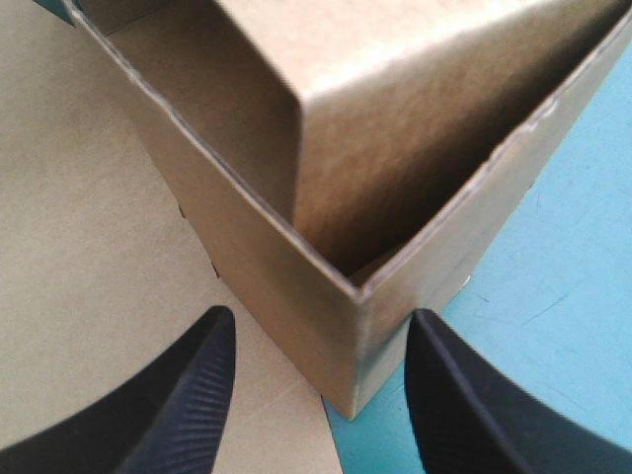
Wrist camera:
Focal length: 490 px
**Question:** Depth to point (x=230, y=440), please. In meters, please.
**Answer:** 0.233 meters

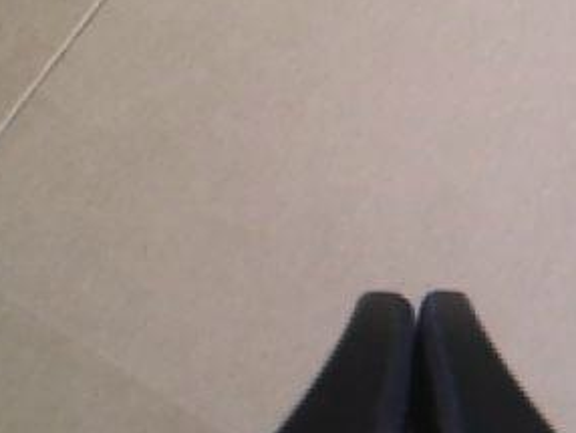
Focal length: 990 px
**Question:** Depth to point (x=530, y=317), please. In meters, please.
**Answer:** 0.328 meters

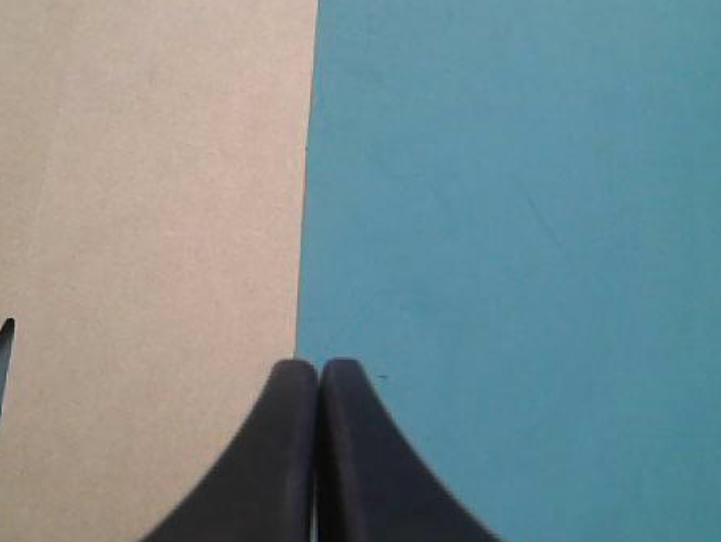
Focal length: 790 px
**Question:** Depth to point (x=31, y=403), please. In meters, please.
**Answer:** 0.268 meters

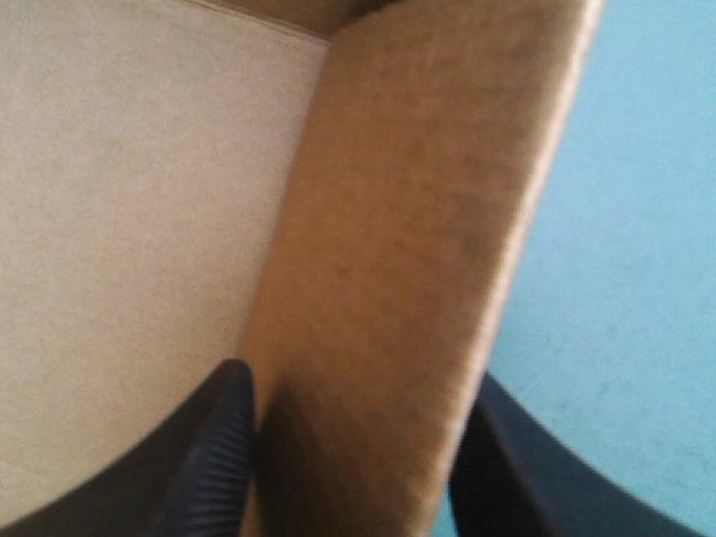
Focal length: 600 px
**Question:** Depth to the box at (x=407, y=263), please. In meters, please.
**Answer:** 0.094 meters

